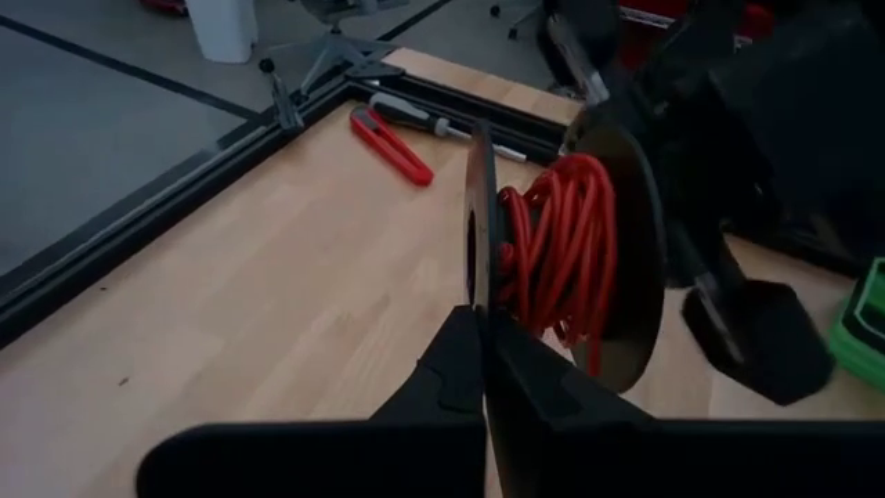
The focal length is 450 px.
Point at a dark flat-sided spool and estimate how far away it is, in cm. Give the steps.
Location: (606, 143)
Opposite edges: (614, 126), (637, 379)
Apparent span = sqrt((637 - 614)^2 + (379 - 126)^2) = 254 px
Real span ≈ 6.2 cm
Distance from the camera = focal length * real span / apparent span = 450 * 6.2 / 254 = 11.0 cm
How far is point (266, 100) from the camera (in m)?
2.030
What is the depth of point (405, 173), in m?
0.482
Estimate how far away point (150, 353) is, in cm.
31.8
